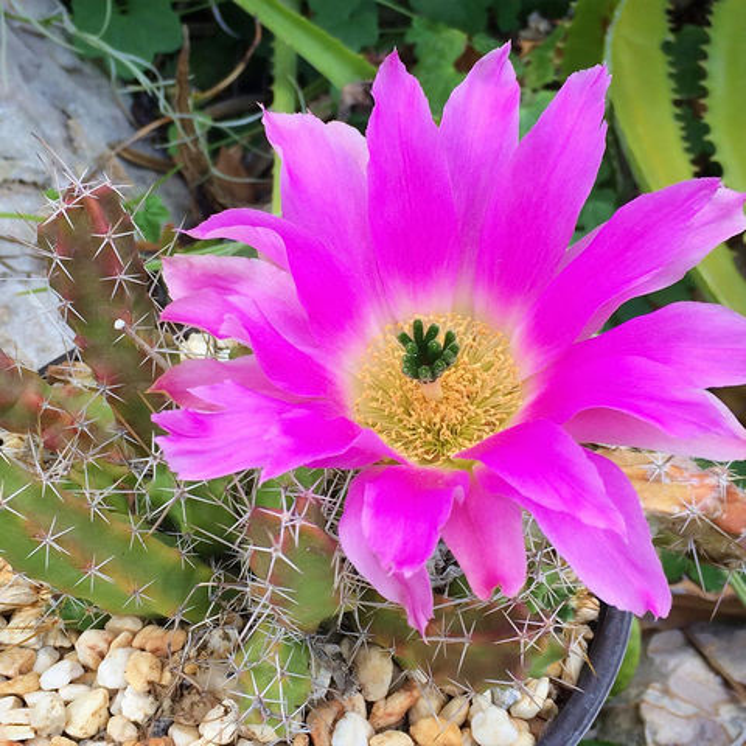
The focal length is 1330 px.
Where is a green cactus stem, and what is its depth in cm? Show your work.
Position in the image: (108, 300)
Endpoints: (73, 188), (145, 449)
Apparent size = √((145 − 73)² + (449 − 188)²) = 271 px
True size ≈ 5.0 cm
Distance from the camera = focal length × true size / apparent size = 1330 × 5.0 / 271 = 24.5 cm
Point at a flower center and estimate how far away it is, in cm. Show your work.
Position in the image: (453, 398)
Endpoints: (355, 407), (516, 372)
Apparent size = √((516 − 355)² + (407 − 372)²) = 165 px
True size ≈ 3.2 cm
Distance from the camera = focal length × true size / apparent size = 1330 × 3.2 / 165 = 25.8 cm
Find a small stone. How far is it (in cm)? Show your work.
Position in the image: (373, 672)
Endpoints: (372, 645), (375, 701)
Apparent size = √((375 − 372)² + (701 − 645)²) = 56 px
True size ≈ 1.1 cm
Distance from the camera = focal length × true size / apparent size = 1330 × 1.1 / 56 = 26.1 cm
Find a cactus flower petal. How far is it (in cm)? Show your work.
Position in the image: (608, 549)
Endpoints: (482, 474), (662, 616)
Apparent size = √((662 − 482)² + (616 − 474)²) = 229 px
True size ≈ 3.5 cm
Distance from the camera = focal length × true size / apparent size = 1330 × 3.5 / 229 = 20.3 cm
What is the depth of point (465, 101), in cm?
23.4
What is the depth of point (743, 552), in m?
0.259
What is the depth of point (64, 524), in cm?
23.5
